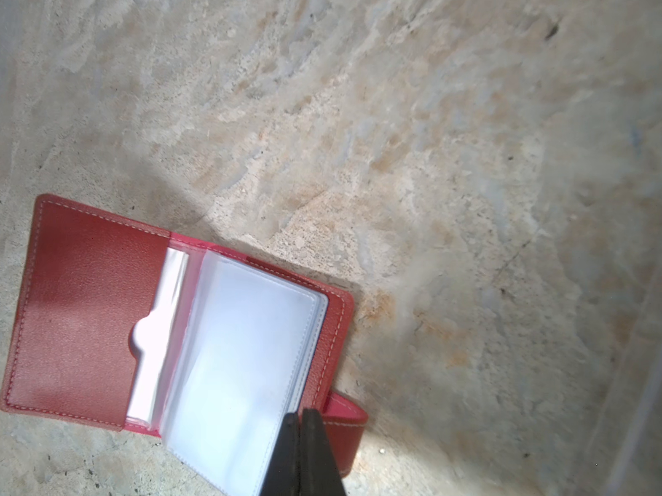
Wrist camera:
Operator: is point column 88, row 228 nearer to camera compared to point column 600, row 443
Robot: No
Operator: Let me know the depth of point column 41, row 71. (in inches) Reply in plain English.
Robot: 8.4 inches, roughly.
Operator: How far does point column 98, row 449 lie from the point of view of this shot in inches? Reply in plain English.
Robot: Close to 6.2 inches.
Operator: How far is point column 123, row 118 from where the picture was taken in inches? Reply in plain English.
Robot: Point column 123, row 118 sits about 7.1 inches away.
